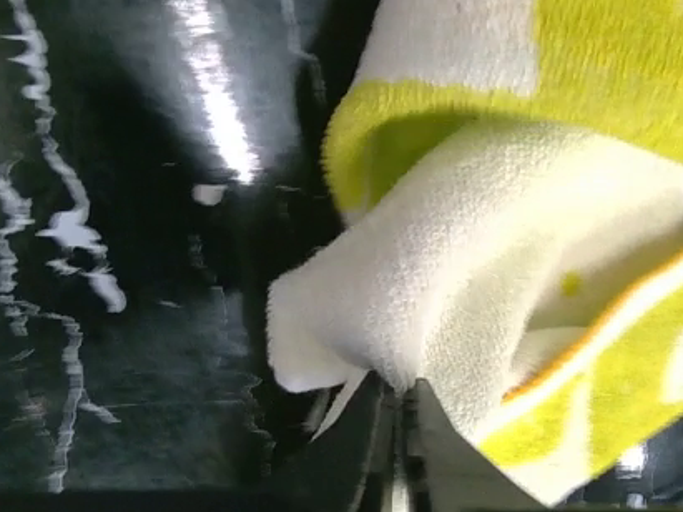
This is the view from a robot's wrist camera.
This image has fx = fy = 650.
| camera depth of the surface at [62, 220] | 0.150 m |
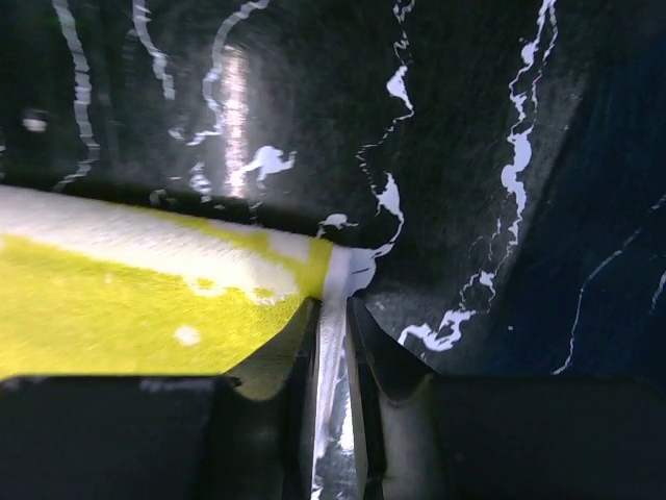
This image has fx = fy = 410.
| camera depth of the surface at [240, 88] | 0.123 m |
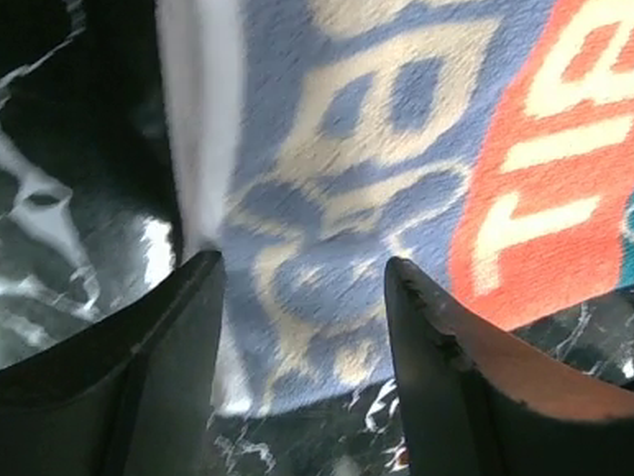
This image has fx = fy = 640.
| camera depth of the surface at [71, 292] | 0.151 m |
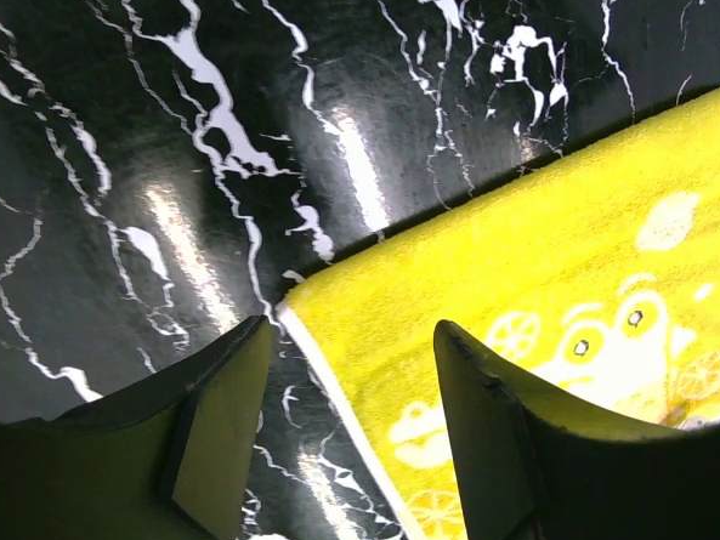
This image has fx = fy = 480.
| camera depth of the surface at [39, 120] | 0.172 m |
